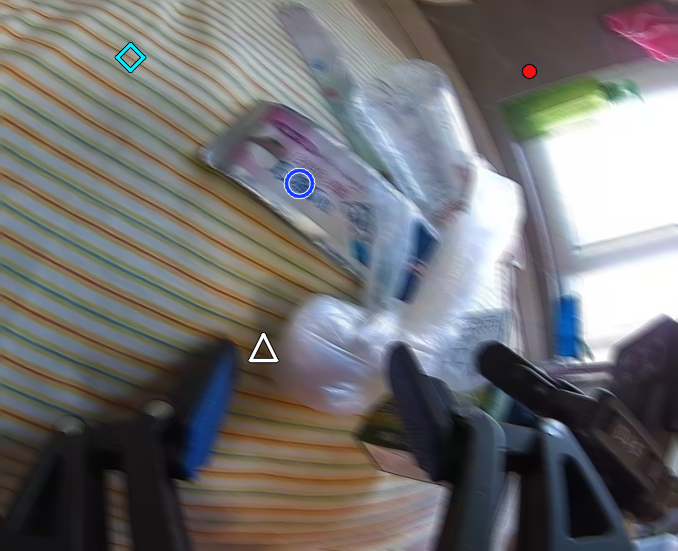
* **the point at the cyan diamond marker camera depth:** 9 cm
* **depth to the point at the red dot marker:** 36 cm
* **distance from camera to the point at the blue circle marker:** 15 cm
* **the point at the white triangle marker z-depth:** 13 cm
